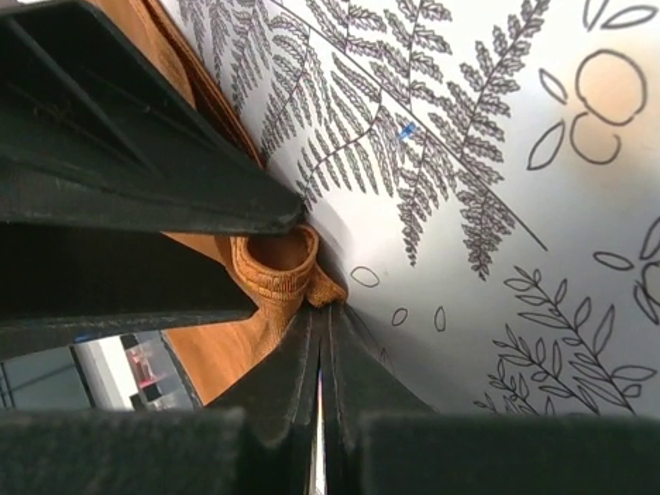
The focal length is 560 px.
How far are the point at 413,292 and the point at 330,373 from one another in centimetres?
2.7

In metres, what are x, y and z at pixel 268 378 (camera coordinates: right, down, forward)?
(-0.010, 0.022, 0.093)

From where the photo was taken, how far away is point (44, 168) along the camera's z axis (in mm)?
108

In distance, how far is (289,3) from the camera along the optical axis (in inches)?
4.55

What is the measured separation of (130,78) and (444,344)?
102 millimetres

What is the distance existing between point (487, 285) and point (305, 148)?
2.34 inches

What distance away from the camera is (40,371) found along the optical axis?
2.396m

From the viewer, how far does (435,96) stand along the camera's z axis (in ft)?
0.287

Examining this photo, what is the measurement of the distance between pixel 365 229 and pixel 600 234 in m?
0.058

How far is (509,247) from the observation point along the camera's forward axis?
0.085 metres

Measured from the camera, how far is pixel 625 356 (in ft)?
0.240

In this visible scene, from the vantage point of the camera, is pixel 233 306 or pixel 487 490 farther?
pixel 233 306

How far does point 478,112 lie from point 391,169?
0.027 meters

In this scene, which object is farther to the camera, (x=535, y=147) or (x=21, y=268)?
(x=21, y=268)

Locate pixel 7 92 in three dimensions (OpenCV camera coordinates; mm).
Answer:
(-74, -36, 126)

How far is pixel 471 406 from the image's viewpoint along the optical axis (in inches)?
4.32

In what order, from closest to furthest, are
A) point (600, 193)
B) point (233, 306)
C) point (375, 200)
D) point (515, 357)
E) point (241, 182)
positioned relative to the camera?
1. point (600, 193)
2. point (515, 357)
3. point (375, 200)
4. point (241, 182)
5. point (233, 306)

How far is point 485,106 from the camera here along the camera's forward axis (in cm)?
7.9

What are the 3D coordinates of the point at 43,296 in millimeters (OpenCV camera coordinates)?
(-74, 13, 141)

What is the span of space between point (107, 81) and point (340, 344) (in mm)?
92

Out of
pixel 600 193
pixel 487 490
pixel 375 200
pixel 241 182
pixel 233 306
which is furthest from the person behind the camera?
pixel 233 306

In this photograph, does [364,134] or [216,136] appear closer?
[364,134]

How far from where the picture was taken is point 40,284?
14.3 centimetres
